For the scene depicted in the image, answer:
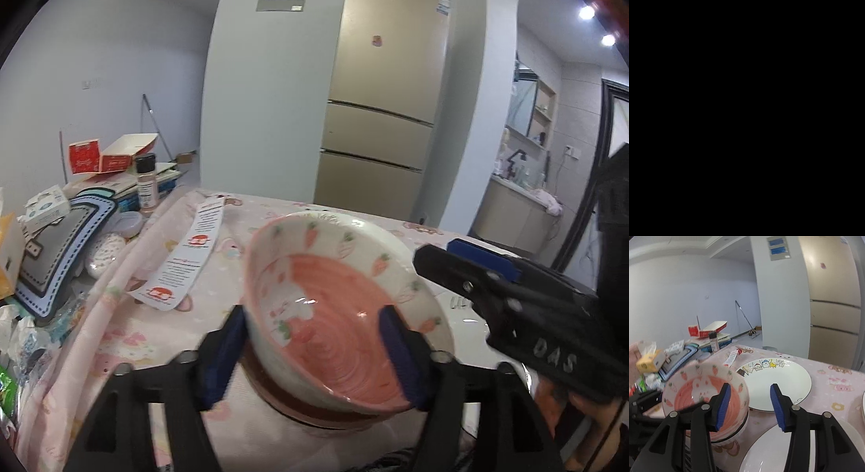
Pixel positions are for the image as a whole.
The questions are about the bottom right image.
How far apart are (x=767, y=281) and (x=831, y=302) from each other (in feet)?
3.691

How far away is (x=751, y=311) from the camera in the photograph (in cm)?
334.9

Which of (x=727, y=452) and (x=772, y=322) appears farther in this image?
(x=772, y=322)

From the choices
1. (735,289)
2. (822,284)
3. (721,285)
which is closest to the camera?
(822,284)

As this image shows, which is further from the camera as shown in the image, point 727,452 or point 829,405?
point 829,405

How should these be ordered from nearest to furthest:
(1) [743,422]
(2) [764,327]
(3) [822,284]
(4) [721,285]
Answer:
(1) [743,422], (3) [822,284], (2) [764,327], (4) [721,285]

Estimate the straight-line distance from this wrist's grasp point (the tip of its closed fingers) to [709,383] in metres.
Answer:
0.088

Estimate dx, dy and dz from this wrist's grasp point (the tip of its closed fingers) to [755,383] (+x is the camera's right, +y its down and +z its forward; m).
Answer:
(0.018, 0.040, 0.173)

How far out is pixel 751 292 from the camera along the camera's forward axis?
10.348ft

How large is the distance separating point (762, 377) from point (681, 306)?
7.667 feet

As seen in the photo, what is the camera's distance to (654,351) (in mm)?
330

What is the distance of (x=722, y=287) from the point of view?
244.9 cm

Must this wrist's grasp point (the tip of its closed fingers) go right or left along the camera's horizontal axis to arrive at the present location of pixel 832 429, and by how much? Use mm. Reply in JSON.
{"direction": "right", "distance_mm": 52}

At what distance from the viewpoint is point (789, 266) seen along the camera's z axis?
44.89 inches

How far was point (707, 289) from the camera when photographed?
2185mm

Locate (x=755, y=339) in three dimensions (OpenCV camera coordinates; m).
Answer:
(0.227, -0.397, 2.935)

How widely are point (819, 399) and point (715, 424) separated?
0.822ft

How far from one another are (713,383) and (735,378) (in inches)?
1.76

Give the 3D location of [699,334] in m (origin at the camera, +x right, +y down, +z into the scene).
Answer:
(-0.250, -0.106, 0.550)

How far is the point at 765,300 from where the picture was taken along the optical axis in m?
1.667

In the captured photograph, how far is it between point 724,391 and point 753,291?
373.4 centimetres

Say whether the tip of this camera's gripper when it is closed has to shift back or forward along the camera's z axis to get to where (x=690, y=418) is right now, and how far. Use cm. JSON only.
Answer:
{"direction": "back", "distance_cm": 6.3}

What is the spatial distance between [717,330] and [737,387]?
54.7 centimetres

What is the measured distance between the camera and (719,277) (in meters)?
2.279

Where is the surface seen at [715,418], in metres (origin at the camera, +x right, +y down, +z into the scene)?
(-0.022, 0.045, 0.066)

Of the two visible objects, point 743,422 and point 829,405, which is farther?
point 829,405

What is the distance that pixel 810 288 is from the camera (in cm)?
76.8
